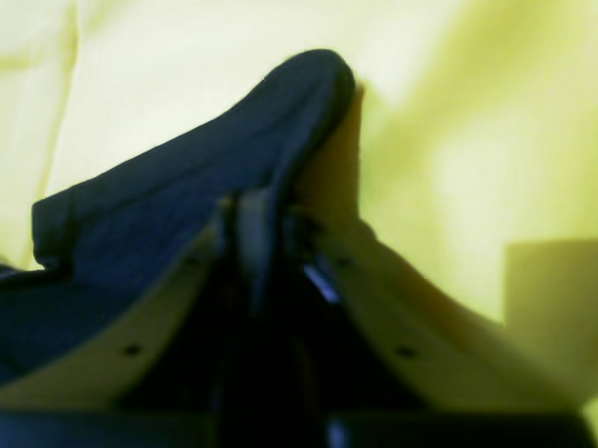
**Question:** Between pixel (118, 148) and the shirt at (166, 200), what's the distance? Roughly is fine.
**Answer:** 5 cm

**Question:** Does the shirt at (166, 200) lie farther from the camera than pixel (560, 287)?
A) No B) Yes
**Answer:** B

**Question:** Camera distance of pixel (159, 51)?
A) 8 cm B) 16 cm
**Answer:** B

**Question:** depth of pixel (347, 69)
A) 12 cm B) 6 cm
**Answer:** A

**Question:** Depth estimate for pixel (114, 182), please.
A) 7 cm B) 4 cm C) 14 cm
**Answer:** C

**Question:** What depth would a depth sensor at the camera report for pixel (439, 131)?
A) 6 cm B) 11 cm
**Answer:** B

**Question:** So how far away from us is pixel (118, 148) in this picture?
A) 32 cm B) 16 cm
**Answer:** B

